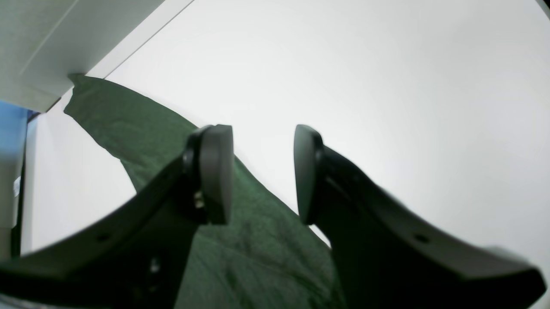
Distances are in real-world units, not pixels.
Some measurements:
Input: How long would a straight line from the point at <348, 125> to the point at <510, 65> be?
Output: That's roughly 0.153 m.
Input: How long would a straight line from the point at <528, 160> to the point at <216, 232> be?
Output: That's roughly 0.325 m.
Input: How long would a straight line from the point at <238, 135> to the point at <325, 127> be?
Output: That's roughly 0.124 m.
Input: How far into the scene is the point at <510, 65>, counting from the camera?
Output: Approximately 0.216 m.
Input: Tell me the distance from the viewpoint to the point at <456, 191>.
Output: Roughly 0.212 m from the viewpoint.
